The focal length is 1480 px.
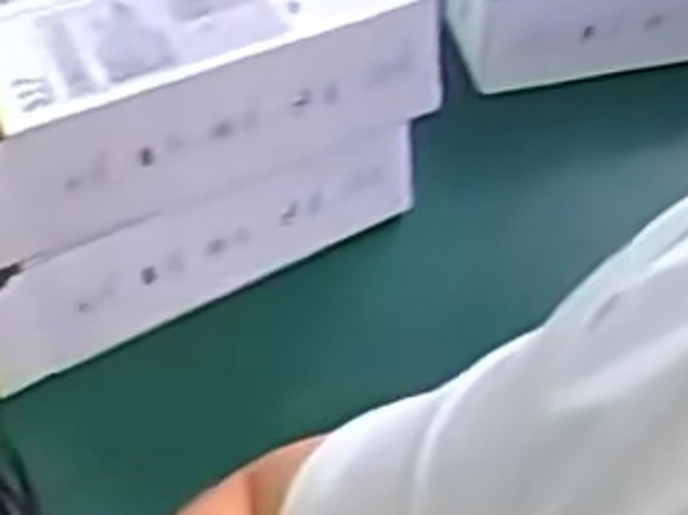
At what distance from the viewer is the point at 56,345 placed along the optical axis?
0.599 meters

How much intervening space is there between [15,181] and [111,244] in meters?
0.055

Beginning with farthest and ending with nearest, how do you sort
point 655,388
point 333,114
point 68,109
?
1. point 333,114
2. point 68,109
3. point 655,388

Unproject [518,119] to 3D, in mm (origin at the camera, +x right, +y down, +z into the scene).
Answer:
(83, -66, 714)

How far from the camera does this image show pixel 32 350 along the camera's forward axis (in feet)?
1.950

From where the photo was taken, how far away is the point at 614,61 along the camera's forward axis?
2.335ft

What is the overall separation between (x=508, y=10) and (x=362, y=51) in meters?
0.127

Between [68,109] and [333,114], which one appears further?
[333,114]

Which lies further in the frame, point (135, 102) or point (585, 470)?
point (135, 102)

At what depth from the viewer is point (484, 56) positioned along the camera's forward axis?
69.5 centimetres

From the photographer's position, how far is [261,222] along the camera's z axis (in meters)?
0.618

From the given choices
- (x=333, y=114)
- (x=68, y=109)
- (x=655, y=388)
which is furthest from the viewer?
(x=333, y=114)

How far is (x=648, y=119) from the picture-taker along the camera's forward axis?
0.726m

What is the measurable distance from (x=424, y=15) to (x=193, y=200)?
116mm

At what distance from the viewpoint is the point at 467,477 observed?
0.330m

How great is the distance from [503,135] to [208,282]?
0.574ft

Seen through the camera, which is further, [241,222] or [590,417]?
[241,222]

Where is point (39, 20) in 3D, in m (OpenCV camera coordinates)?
(-0.119, -0.093, 0.568)

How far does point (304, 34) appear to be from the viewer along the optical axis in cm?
56.3

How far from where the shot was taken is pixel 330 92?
1.917 ft

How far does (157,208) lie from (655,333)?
1.021ft

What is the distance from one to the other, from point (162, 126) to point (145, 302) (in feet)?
0.291

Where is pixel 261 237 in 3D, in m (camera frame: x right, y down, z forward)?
(-0.035, -0.009, 0.624)
